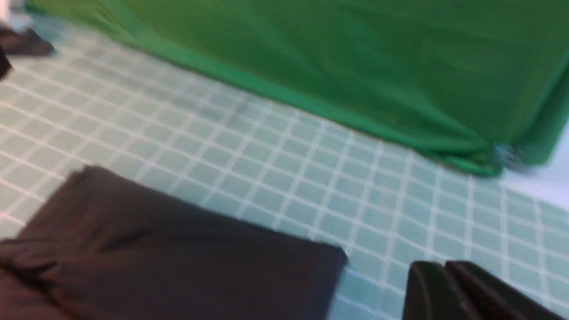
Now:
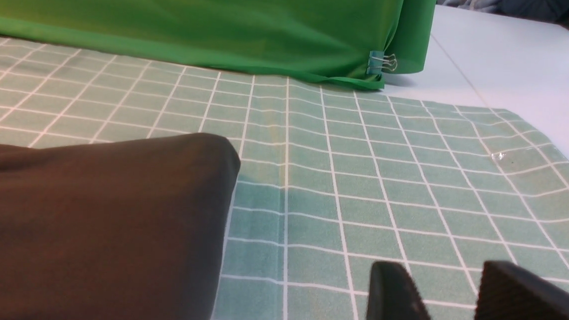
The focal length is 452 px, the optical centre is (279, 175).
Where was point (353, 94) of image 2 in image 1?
[469, 180]
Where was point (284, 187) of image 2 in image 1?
[382, 285]
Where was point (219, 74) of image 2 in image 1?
[350, 135]
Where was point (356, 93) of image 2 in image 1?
[472, 179]
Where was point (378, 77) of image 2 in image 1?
[499, 166]
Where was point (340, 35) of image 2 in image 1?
[471, 124]
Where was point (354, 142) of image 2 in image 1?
[453, 242]
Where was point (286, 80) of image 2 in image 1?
[409, 152]
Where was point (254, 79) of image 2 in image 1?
[380, 146]
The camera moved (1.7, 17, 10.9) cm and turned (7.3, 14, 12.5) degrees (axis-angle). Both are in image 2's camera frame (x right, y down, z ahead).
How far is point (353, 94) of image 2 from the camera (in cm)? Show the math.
In image 1: (469, 180)
Lens distortion: small
With the camera's turn undone = (469, 180) rotated by (-7.3, -14, -12.5) degrees = (353, 208)
Disparity in y = 208 − 94 = 114 px
Pixels from centre = 208 − 175 = 33 px
Depth = (focal length × move down − pixels from centre × move ahead) / disparity = (452 × 17 − 33 × 10.9) / 114 = (7684 − 359.7) / 114 = 7324.3 / 114 = 64.2 cm
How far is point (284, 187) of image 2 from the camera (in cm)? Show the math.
In image 1: (382, 285)
Lens distortion: small
With the camera's turn undone = (382, 285) rotated by (-7.3, -14, -12.5) degrees = (300, 330)
Disparity in y = 330 − 187 = 143 px
Pixels from centre = 330 − 175 = 155 px
Depth = (focal length × move down − pixels from centre × move ahead) / disparity = (452 × 17 − 155 × 10.9) / 143 = (7684 − 1689.5) / 143 = 5994.5 / 143 = 41.9 cm
